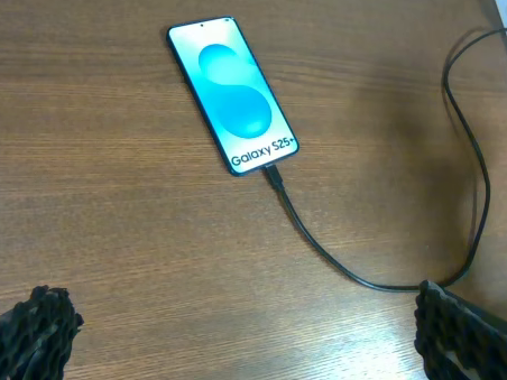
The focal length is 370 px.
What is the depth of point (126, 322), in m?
0.263
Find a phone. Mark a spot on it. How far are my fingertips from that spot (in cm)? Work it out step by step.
Where the fingertips would meet: pixel (244, 307), depth ~ 9.5 cm
Phone: pixel (254, 137), depth ~ 33.4 cm
Forward = object depth - fingertip depth = 33.4 - 9.5 = 23.9 cm
Right of the fingertips ~ 0.6 cm
Down from the fingertips ~ -7.2 cm
Total distance = sqrt(forward**2 + right**2 + down**2) = sqrt(23.9**2 + 0.6**2 + (-7.2)**2) = 25.0 cm
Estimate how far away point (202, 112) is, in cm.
33.4
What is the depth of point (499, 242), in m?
0.414
